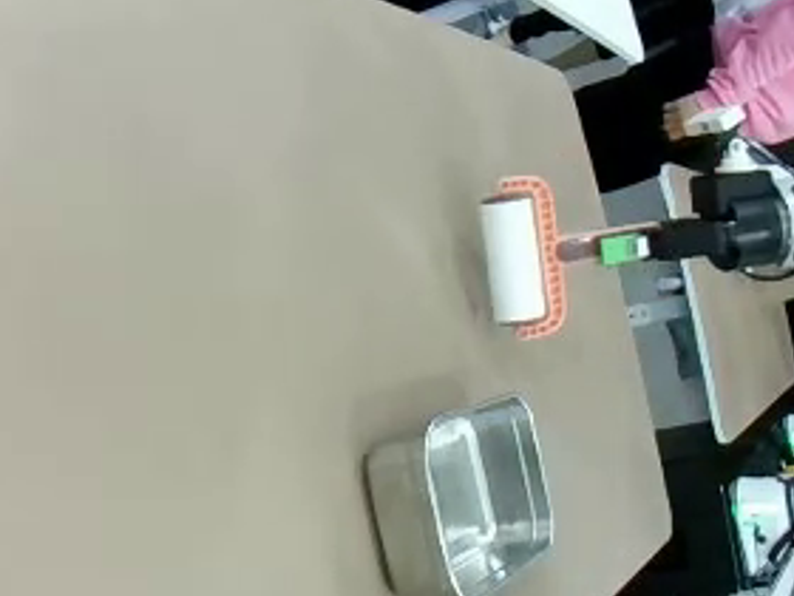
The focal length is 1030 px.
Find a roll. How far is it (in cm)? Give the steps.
Location: (509, 219)
Endpoints: (507, 196), (522, 323)
Size in the image = √((522 - 507)² + (323 - 196)²) = 128 px
Physical size ≈ 10.5 cm
Depth = focal length · physical size / size in the image = 1030 · 10.5 / 128 = 84.5 cm
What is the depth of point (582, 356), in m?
1.07
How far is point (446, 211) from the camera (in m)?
0.87
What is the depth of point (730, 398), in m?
2.16
